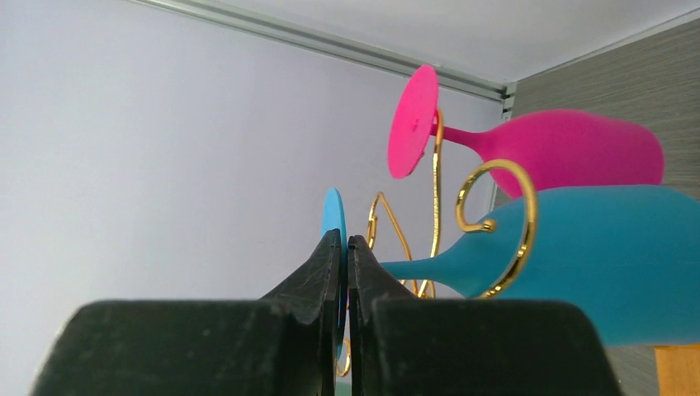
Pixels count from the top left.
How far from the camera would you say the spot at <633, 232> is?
15.1 cm
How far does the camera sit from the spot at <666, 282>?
14.7 cm
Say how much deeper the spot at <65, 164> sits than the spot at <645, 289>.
43.0 cm
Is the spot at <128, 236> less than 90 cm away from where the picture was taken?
Yes
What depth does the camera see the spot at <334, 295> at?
8.3 cm
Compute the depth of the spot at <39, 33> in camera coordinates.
55.7 cm
